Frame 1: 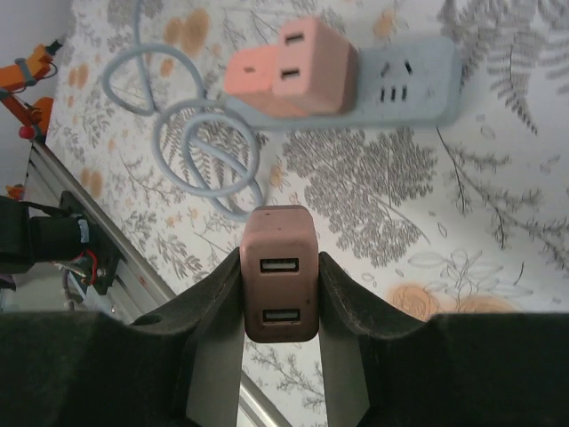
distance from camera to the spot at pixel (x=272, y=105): 21.7 centimetres
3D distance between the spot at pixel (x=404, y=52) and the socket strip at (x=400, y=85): 1.8 centimetres
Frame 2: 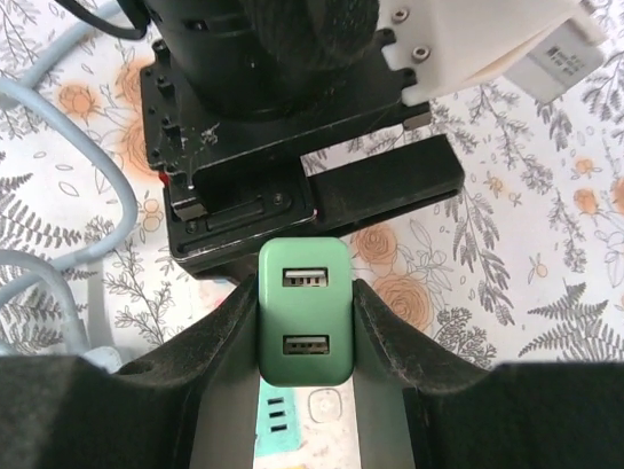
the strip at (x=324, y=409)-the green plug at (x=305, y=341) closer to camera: The green plug
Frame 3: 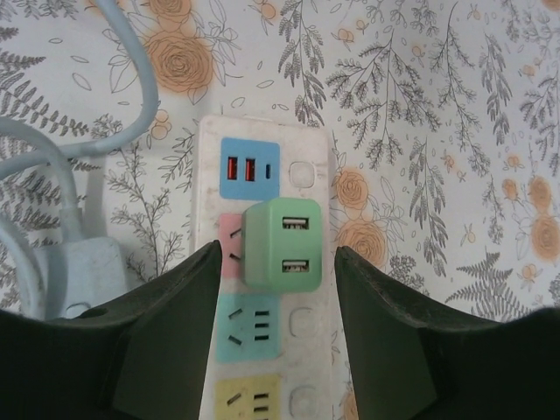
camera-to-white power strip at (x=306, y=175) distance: 20.2 centimetres
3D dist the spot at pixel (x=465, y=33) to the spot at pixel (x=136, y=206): 31.7 centimetres
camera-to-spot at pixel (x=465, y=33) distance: 31.0 centimetres
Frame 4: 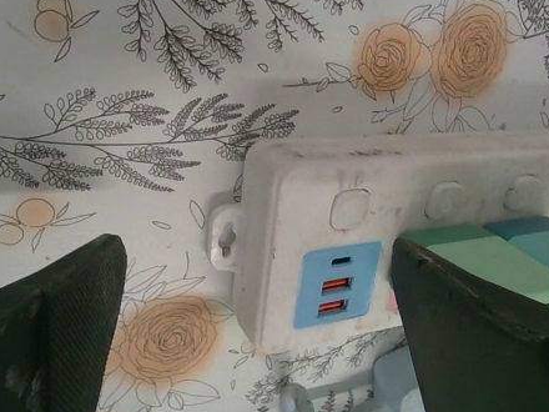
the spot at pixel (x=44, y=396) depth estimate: 9.4 centimetres
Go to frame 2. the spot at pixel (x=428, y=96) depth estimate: 13.6 centimetres
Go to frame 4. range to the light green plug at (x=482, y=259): 17.7 centimetres
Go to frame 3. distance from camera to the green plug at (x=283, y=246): 14.3 centimetres
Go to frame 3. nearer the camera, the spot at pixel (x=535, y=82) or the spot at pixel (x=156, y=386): The spot at pixel (x=156, y=386)
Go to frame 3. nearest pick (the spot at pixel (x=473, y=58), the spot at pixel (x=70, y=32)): The spot at pixel (x=70, y=32)
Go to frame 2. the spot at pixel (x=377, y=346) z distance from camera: 9.2 centimetres
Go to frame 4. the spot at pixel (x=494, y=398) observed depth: 8.7 centimetres
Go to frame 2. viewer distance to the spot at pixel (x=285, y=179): 15.1 centimetres
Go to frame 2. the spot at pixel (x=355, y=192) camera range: 15.2 centimetres
